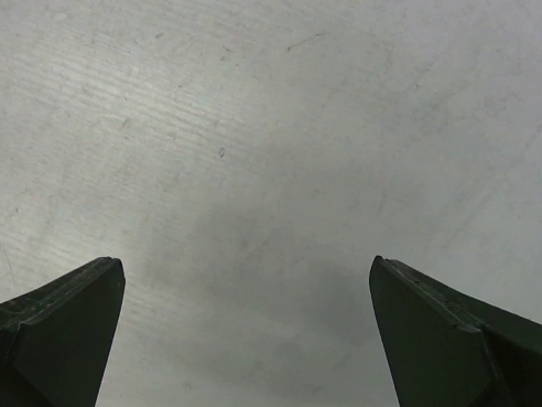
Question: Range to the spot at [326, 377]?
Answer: 25.2 cm

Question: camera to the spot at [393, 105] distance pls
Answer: 25.1 cm

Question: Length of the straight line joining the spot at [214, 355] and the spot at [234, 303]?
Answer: 3.1 cm

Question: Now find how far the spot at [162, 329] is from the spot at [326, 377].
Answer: 9.9 cm

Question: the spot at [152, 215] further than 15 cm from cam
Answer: yes

